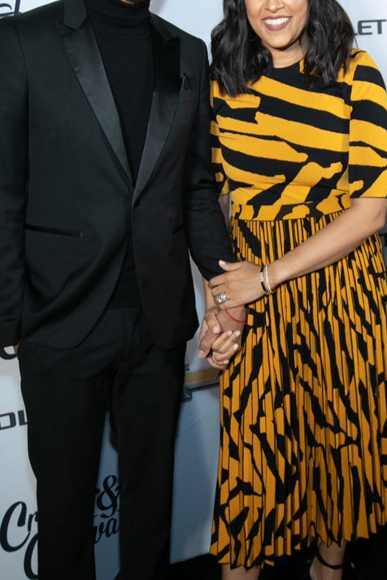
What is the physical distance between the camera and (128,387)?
1.92 metres

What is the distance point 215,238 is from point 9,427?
34.6 inches

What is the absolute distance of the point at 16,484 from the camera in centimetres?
236

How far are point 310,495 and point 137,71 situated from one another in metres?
1.19

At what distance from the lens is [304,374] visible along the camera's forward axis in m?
1.96

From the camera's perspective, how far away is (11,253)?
1674mm

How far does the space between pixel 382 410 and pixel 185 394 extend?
714 millimetres

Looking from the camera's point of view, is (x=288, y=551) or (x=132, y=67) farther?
(x=288, y=551)

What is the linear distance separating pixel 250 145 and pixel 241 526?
0.97 m

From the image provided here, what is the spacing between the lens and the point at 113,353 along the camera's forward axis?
5.93 feet

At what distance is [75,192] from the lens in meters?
1.66

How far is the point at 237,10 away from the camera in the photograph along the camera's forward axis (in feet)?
6.08

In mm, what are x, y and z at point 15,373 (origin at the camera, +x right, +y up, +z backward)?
(-520, -241, -2248)

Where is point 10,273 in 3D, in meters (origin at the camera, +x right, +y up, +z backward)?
(-0.40, 0.04, -1.68)

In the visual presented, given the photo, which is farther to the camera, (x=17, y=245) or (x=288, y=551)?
(x=288, y=551)

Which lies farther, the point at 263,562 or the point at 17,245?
the point at 263,562

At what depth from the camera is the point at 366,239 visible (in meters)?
1.92

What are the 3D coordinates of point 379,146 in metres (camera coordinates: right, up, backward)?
(0.44, 0.34, -1.75)

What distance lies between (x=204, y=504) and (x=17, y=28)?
1710 mm

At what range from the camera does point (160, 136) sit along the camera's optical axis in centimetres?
167

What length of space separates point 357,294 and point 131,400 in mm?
630
